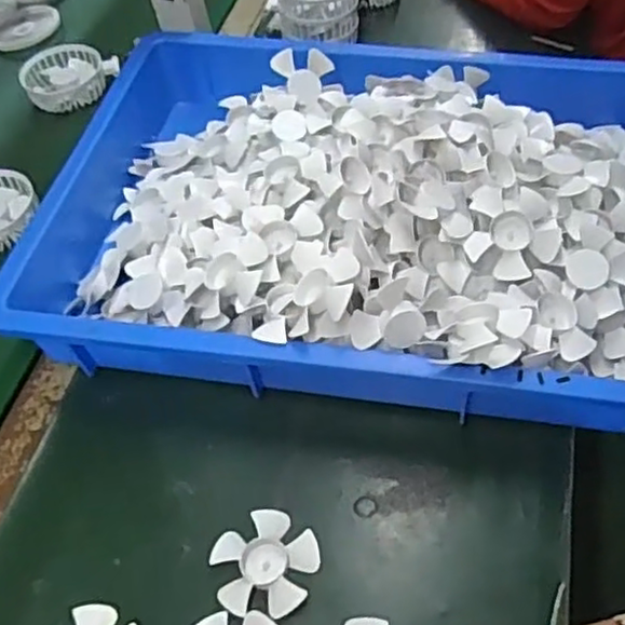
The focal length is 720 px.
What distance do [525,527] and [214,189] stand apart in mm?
383

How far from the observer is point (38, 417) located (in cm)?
58.1

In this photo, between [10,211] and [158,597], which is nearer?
[158,597]

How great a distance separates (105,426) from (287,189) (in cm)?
24.0

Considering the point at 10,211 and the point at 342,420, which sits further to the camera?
the point at 10,211

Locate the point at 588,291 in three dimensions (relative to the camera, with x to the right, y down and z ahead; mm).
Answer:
(208, -15, 525)

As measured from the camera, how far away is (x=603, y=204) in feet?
1.88

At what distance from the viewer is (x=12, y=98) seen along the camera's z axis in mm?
862

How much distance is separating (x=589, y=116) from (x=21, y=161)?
60.3 cm

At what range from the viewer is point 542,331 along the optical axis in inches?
19.49

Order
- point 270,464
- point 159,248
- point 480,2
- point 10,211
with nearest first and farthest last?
point 270,464
point 159,248
point 10,211
point 480,2

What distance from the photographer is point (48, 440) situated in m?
0.57

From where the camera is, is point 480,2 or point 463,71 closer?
point 463,71

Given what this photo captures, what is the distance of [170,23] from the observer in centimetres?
73.9

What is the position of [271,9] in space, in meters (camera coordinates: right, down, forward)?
(-0.044, -0.343, 0.825)

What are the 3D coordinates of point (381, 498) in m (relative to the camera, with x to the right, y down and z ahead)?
(0.051, 0.134, 0.512)

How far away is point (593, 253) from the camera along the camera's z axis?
527 mm

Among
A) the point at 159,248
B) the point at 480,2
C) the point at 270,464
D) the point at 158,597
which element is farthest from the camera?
the point at 480,2

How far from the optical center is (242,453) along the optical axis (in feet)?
1.80

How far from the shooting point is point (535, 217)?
1.778 ft

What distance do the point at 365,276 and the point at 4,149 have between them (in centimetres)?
51.0

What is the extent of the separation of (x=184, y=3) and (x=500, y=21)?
0.39m

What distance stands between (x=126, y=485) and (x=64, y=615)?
0.10 meters
